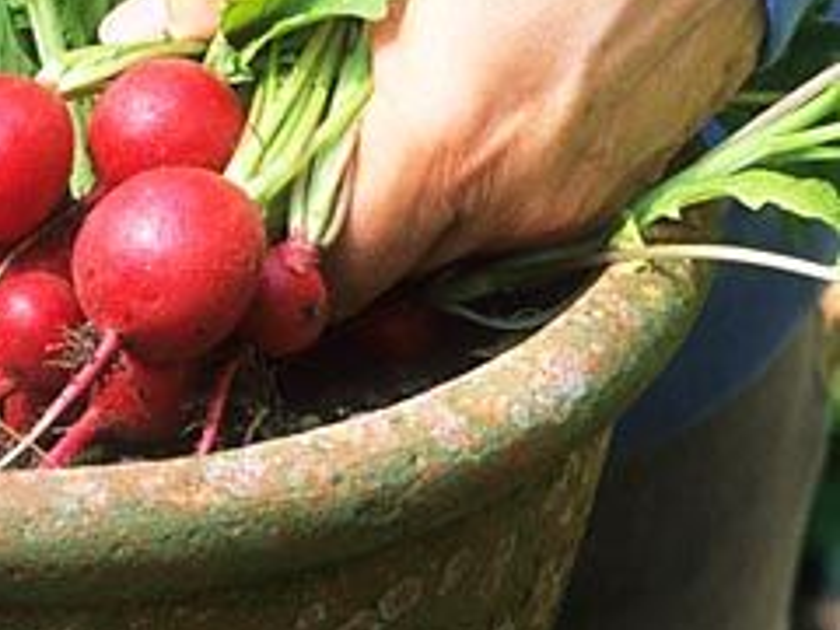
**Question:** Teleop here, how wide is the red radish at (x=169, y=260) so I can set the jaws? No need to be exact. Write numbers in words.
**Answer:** forty millimetres

